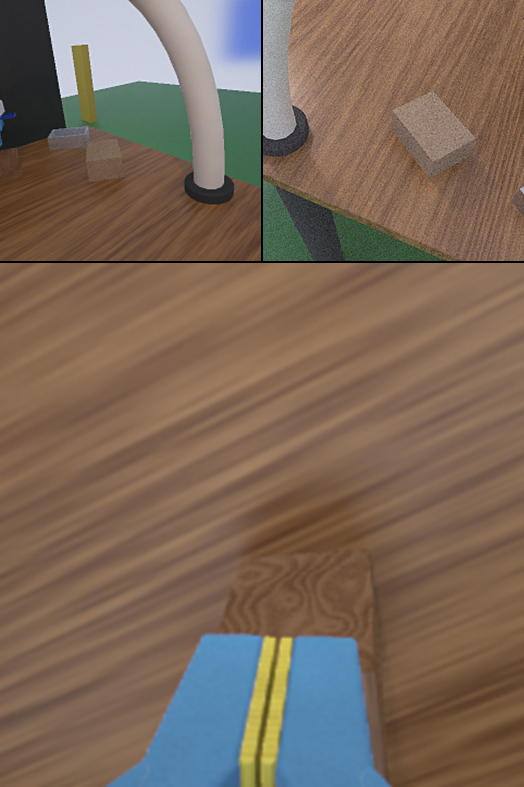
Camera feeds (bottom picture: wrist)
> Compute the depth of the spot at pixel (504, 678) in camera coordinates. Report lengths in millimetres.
223 millimetres.
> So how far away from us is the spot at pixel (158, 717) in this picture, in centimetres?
24.7 centimetres.
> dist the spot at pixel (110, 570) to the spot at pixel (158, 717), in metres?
0.057 metres.
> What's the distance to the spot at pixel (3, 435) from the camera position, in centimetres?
20.6 centimetres.
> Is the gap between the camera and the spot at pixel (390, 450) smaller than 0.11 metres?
No.
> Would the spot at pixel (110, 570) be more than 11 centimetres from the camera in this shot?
Yes.
